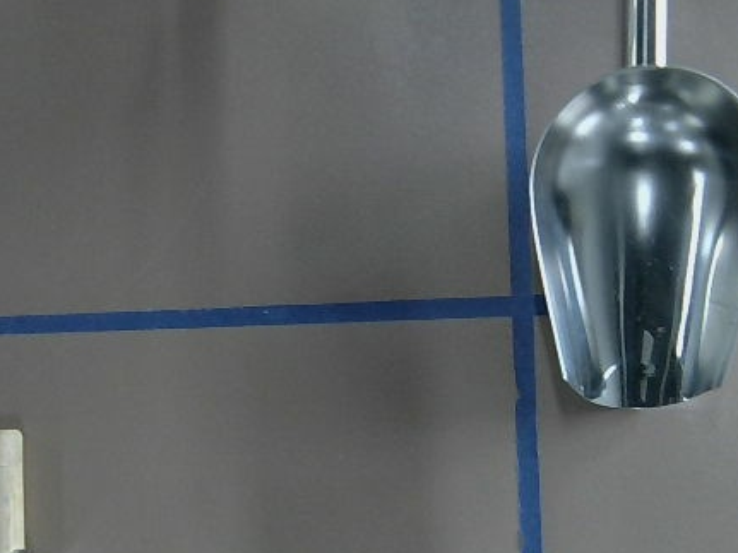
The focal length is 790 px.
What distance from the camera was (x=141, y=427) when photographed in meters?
0.401

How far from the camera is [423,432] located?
381 mm

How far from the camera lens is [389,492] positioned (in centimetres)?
37.9

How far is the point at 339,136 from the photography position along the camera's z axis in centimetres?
41.0

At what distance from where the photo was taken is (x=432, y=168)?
0.401 m

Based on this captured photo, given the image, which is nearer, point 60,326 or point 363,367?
point 363,367

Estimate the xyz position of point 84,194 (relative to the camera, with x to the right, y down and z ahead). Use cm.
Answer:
(-15.2, -4.4, 42.5)

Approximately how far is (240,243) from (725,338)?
234 mm

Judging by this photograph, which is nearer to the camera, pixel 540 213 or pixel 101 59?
pixel 540 213

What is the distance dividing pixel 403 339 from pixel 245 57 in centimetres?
17.1

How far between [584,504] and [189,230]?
0.785ft

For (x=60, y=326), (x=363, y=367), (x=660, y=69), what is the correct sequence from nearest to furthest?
1. (x=660, y=69)
2. (x=363, y=367)
3. (x=60, y=326)

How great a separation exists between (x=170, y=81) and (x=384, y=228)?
0.142 m

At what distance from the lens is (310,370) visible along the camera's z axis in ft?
1.292

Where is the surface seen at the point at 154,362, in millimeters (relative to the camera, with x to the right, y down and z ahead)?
(-111, 44, 406)

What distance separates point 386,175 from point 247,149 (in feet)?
0.244

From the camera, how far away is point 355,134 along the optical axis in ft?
1.342

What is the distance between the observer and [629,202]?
356mm

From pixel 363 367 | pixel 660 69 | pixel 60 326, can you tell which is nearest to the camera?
pixel 660 69

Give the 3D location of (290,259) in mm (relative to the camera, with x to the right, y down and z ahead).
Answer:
(-40, -9, 404)

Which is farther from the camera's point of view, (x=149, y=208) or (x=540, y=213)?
(x=149, y=208)

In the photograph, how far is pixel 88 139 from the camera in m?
0.430

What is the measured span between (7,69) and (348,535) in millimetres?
313
